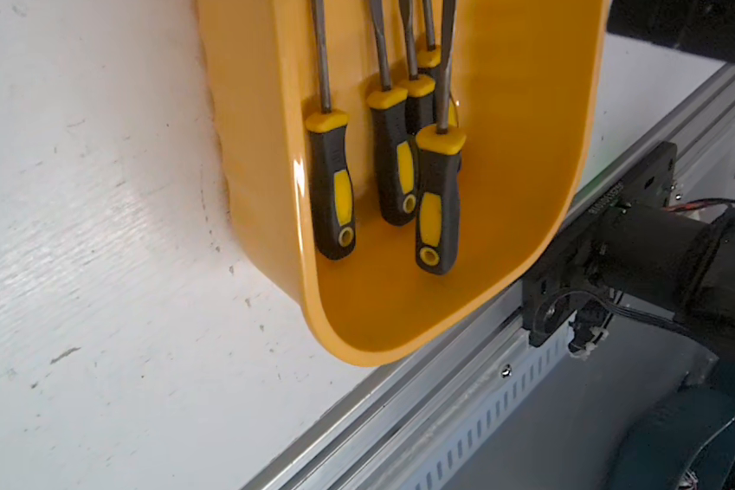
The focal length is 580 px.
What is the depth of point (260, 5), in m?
0.153
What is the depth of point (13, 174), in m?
0.177
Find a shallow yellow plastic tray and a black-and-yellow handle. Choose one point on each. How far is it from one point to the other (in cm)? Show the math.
Shallow yellow plastic tray: at (532, 5), depth ≈ 25.8 cm
Black-and-yellow handle: at (440, 146), depth ≈ 24.5 cm
Offset across the image ≈ 7.5 cm
Depth offset = 25.8 - 24.5 = 1.3 cm
Distance = √(offset across the image² + depth offset²) = √(7.5² + 1.3²) = 7.6 cm
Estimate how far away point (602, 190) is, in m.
0.430
